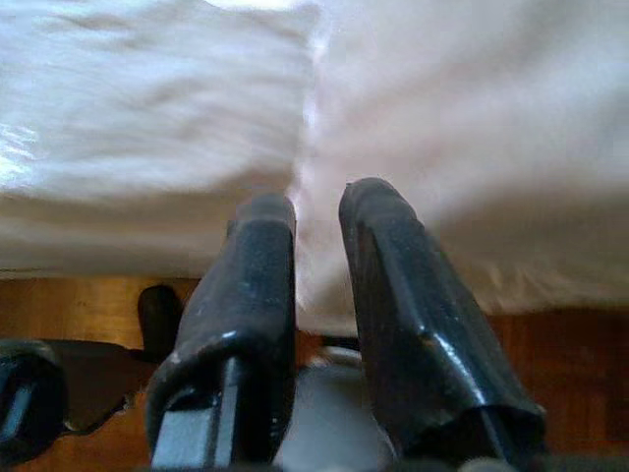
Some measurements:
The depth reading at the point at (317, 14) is 24.8 centimeters.
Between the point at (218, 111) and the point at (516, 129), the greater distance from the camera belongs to the point at (218, 111).
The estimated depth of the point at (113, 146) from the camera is 25.5 centimeters.
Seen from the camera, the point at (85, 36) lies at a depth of 26.2 centimeters.
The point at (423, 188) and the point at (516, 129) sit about 3.7 centimeters from each other.
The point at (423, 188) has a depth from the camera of 14.8 centimeters.
